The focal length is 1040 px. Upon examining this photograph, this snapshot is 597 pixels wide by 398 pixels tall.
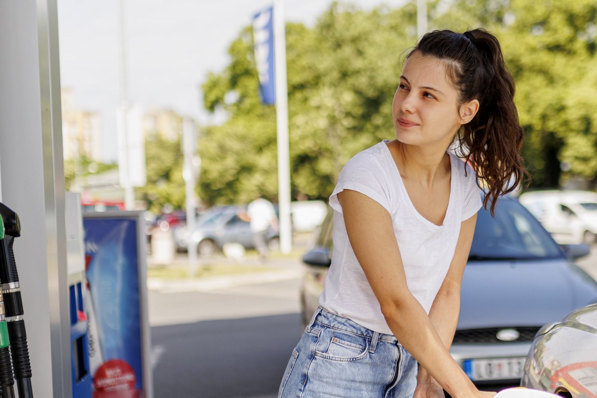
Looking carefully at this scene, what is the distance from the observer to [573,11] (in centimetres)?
4393

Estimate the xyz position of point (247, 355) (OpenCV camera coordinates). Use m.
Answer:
(-0.52, 1.60, 10.64)

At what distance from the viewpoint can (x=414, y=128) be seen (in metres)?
2.52

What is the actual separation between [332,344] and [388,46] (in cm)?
4080

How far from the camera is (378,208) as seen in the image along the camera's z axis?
2.45 metres

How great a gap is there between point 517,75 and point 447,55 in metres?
43.6

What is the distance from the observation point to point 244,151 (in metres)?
49.3

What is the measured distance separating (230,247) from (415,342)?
27.4 meters

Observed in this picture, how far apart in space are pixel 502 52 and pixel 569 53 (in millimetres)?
43437

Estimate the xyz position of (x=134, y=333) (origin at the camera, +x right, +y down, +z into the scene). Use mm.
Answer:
(-907, 747, 5822)

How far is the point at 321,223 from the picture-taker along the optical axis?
9.67m

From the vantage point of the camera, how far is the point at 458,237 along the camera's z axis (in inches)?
107

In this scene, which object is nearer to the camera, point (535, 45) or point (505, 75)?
point (505, 75)

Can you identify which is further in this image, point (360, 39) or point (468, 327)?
point (360, 39)

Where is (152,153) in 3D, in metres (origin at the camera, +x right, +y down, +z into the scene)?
(-8.52, -2.67, 61.90)

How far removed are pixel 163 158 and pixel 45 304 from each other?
57994 mm

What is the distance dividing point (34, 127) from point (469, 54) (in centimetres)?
165

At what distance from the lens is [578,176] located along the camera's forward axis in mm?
47478

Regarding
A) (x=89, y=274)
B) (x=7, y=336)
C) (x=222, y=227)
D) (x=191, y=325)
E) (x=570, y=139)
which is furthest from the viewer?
(x=570, y=139)

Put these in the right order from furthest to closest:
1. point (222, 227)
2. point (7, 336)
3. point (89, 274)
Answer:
point (222, 227)
point (89, 274)
point (7, 336)

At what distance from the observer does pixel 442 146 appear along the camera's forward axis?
2.59 metres

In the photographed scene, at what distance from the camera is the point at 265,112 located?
54522 millimetres

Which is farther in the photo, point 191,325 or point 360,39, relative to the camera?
point 360,39
